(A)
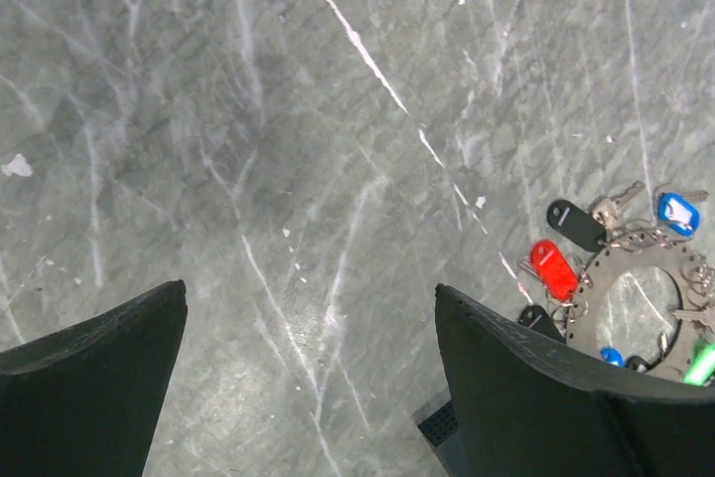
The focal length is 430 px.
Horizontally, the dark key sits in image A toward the right.
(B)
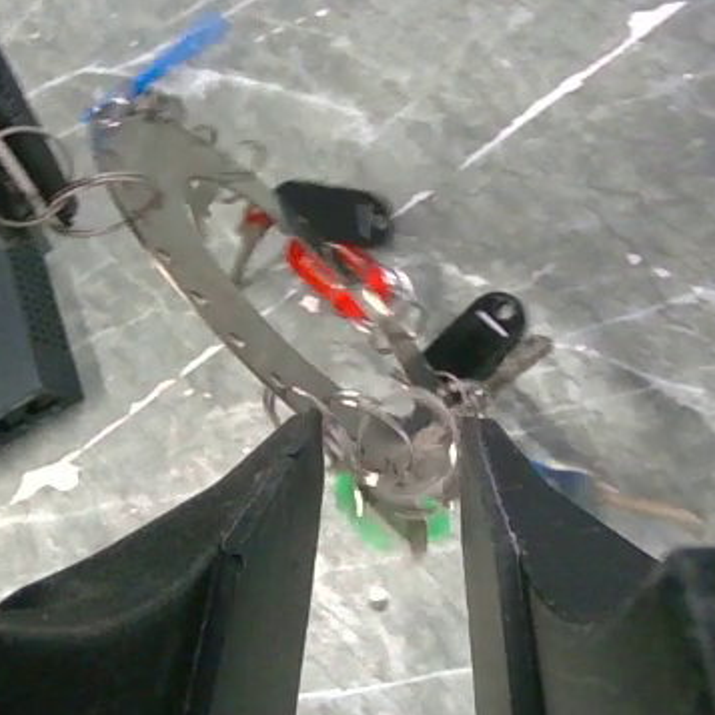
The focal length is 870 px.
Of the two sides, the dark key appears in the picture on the right.
